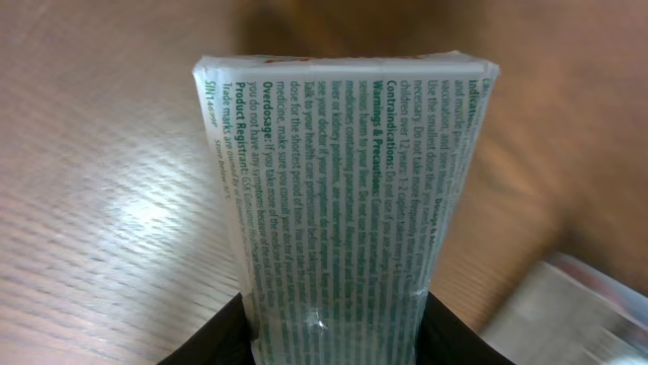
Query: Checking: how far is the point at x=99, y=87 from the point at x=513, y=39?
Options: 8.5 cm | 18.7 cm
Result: 18.7 cm
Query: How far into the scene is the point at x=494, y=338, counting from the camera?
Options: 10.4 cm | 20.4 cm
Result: 20.4 cm
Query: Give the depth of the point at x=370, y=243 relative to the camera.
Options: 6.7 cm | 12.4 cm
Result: 6.7 cm
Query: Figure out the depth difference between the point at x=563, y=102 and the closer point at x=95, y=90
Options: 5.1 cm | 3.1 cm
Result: 5.1 cm
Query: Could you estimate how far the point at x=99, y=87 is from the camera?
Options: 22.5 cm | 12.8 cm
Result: 12.8 cm
